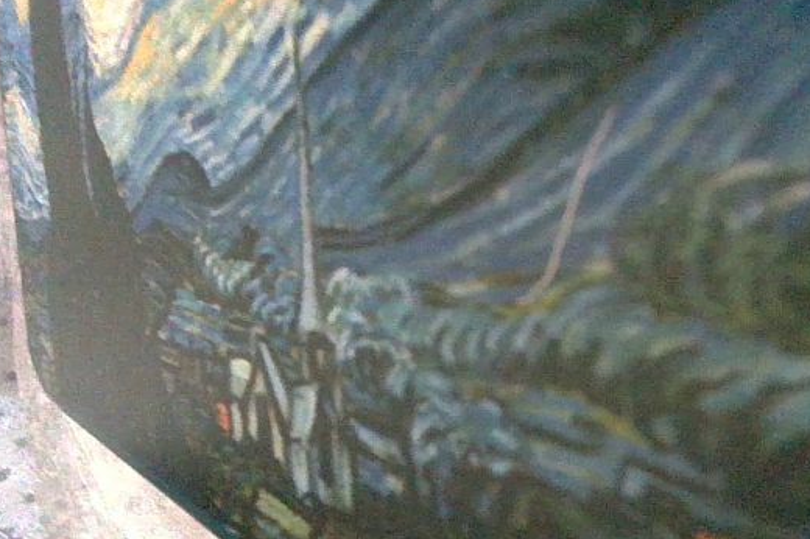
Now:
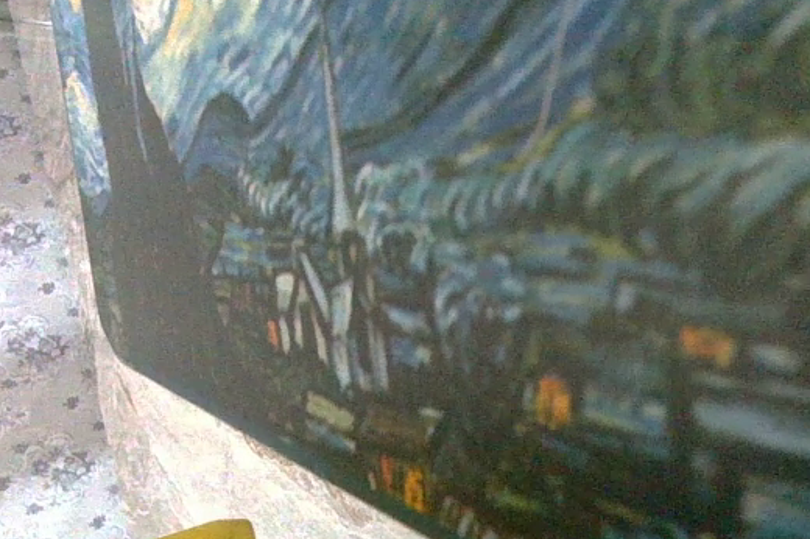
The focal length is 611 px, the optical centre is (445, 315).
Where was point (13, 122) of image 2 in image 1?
out of view
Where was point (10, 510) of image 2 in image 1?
out of view
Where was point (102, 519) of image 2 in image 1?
[7, 471]
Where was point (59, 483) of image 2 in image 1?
out of view
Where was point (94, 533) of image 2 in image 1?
out of view
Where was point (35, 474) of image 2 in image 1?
out of view
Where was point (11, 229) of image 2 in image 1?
out of view
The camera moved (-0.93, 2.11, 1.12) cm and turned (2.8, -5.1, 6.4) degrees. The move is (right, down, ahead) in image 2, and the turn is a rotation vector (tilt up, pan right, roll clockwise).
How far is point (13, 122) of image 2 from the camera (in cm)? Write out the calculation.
Match in image 1: out of view, so can't triangulate
Estimated depth ≈ 59.8 cm
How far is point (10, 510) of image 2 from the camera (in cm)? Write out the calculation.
Match in image 1: out of view, so can't triangulate
Estimated depth ≈ 52.3 cm
